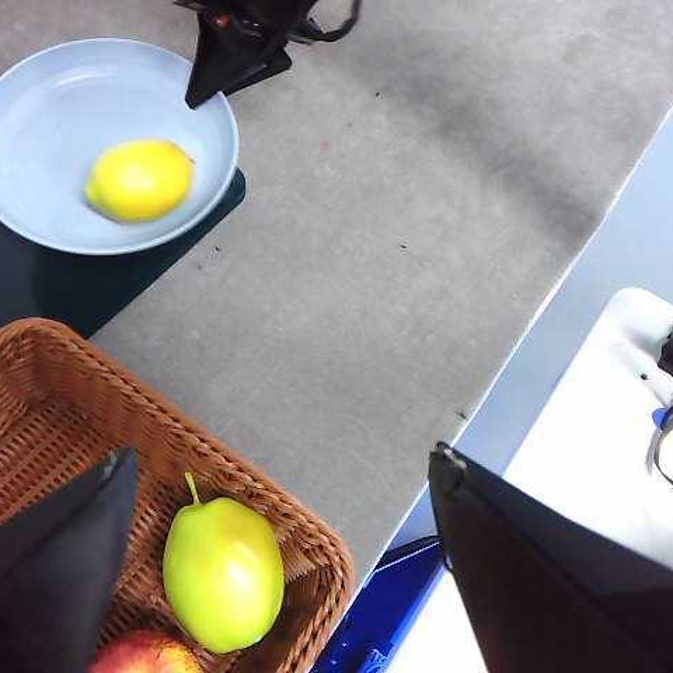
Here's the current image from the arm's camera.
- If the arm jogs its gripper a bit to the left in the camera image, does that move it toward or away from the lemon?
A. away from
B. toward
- B.
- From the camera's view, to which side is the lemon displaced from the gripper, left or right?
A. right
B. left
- B.
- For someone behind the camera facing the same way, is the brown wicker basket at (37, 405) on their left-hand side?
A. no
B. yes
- B.
